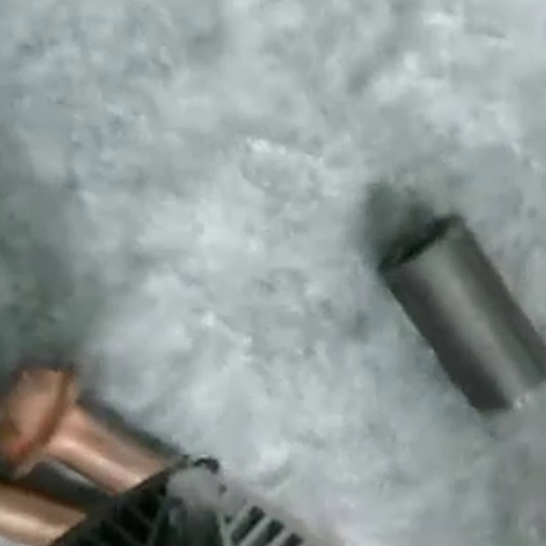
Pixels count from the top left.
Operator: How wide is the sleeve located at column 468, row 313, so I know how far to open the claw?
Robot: 1.7 centimeters.
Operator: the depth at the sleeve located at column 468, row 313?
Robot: 14.4 centimeters.
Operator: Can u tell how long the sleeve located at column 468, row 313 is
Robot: 3.9 centimeters.
